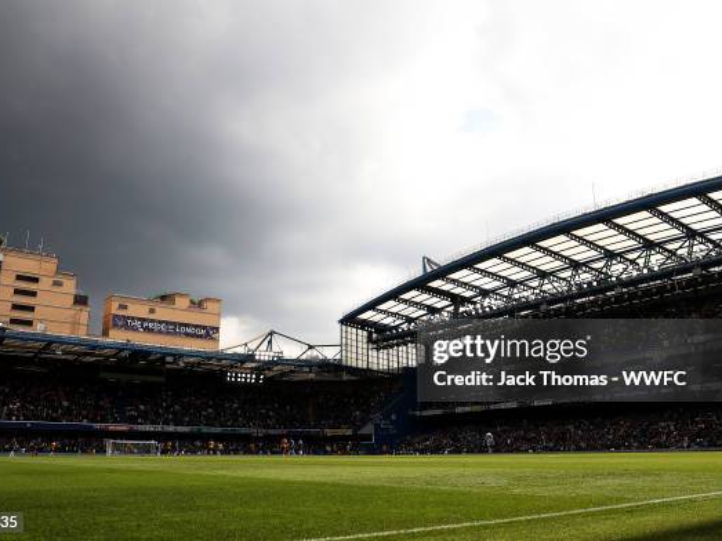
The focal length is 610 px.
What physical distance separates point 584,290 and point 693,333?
9.00m

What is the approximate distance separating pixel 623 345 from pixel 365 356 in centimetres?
3188

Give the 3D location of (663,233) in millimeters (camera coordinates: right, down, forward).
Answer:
(22414, -2716, 45742)

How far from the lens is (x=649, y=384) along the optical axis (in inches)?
2033

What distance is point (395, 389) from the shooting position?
76437mm

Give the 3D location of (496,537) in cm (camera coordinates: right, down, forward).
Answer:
(130, 257, 587)

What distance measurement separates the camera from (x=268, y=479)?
14815 mm

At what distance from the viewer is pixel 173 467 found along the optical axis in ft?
75.2

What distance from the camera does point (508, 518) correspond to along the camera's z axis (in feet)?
23.6

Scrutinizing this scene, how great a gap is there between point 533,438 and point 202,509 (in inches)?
2067

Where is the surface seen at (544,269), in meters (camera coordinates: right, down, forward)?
(16.31, -0.06, 54.48)

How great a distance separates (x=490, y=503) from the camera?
883 cm

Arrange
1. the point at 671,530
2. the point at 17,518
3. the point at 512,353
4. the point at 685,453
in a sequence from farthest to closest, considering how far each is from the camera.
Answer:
the point at 512,353
the point at 685,453
the point at 17,518
the point at 671,530

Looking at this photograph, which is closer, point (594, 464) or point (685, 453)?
point (594, 464)

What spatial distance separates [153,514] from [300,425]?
6776 centimetres

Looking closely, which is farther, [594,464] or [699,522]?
[594,464]

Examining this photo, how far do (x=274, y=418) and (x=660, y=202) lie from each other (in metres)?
49.5

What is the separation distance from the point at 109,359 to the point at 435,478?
58812 millimetres

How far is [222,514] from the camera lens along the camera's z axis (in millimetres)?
7901

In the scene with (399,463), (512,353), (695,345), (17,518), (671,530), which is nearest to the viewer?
(671,530)

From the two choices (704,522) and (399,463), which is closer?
(704,522)

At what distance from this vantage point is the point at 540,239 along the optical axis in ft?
158

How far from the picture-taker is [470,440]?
61.2 metres
